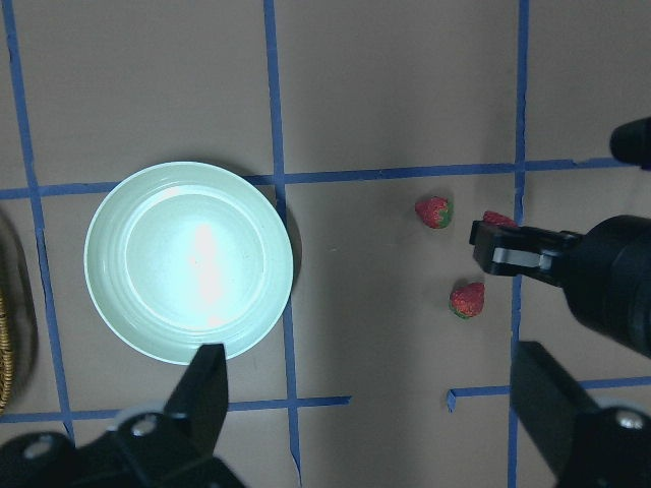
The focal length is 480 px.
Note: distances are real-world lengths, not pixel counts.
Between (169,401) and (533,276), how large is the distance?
0.234m

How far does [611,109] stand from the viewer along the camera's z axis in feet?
1.522

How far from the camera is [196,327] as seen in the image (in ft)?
1.573

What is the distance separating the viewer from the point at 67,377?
49.2 centimetres

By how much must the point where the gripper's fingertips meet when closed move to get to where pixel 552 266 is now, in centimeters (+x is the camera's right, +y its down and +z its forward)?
(11.5, -2.4, 11.6)

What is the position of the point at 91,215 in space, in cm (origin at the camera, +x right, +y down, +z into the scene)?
(-23.6, -2.6, 46.3)

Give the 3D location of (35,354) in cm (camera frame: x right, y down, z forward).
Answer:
(-30.6, 11.6, 48.6)

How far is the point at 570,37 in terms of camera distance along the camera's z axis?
0.450 metres

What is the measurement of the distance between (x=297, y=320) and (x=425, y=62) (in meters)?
0.282

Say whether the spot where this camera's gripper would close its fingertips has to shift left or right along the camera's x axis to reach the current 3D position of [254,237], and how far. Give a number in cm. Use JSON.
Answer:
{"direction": "left", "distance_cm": 8.8}

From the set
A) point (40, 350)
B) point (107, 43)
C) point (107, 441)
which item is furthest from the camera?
point (40, 350)

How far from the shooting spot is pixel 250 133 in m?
0.454

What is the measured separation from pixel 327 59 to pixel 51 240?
0.320 m

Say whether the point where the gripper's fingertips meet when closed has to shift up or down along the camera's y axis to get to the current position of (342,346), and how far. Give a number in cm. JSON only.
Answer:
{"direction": "down", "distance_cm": 7.0}

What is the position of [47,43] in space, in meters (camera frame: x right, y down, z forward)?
(-0.262, -0.182, 0.434)

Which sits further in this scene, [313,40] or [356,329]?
[356,329]

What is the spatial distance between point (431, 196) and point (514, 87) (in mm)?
129

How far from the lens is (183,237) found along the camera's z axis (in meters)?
0.465

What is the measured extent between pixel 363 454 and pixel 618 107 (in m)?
0.444

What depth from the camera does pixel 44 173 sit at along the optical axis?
454 millimetres

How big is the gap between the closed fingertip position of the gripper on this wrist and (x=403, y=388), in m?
0.374

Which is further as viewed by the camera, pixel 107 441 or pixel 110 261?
pixel 110 261

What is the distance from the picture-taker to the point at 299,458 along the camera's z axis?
1.700ft

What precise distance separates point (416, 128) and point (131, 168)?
0.906 ft

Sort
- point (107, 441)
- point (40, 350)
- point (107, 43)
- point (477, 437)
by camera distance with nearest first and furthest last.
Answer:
point (107, 441) < point (107, 43) < point (40, 350) < point (477, 437)

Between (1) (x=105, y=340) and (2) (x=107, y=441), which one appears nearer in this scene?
(2) (x=107, y=441)

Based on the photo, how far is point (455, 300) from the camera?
0.473 m
